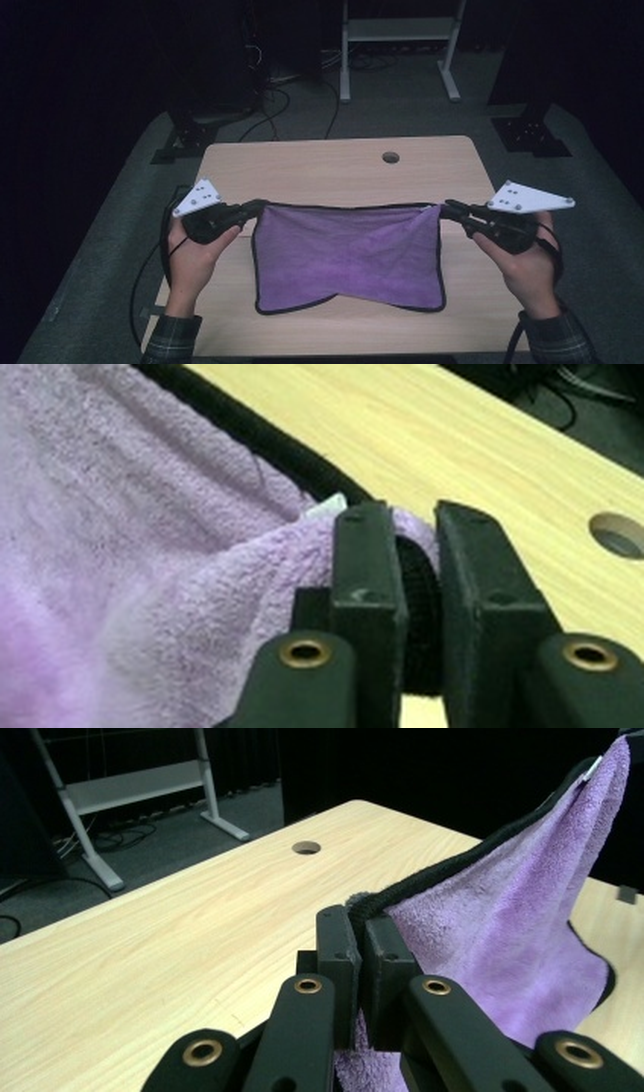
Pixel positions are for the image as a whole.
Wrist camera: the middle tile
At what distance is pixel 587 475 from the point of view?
0.50 meters

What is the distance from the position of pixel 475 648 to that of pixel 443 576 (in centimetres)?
2.2

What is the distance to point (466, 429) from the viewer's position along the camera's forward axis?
1.735ft

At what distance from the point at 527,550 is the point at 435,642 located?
0.36 m

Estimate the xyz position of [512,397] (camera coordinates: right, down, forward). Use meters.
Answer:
(0.621, -0.484, 1.990)

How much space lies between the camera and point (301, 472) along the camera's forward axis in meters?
0.14

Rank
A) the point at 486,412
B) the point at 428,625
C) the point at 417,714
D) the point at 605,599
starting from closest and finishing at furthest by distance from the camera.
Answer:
the point at 428,625 → the point at 417,714 → the point at 605,599 → the point at 486,412

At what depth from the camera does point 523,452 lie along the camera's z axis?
51.5 centimetres

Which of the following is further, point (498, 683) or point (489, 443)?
point (489, 443)

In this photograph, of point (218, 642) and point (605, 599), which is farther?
point (605, 599)

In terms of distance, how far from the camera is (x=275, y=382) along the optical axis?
0.55 metres

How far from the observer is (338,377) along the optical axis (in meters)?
0.57

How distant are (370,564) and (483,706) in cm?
2.3

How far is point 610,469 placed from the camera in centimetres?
51.2

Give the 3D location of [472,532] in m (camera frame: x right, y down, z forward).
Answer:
(0.023, -0.002, 0.094)

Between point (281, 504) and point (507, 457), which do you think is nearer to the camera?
point (281, 504)

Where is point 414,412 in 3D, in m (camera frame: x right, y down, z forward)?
(0.081, -0.117, 0.539)

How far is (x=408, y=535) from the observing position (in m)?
0.11

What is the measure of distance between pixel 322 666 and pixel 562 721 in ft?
0.08

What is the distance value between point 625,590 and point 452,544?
0.37 meters

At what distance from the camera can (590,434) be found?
6.286 feet

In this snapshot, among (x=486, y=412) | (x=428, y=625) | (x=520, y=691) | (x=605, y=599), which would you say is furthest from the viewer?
(x=486, y=412)

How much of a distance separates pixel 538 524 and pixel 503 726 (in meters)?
0.40
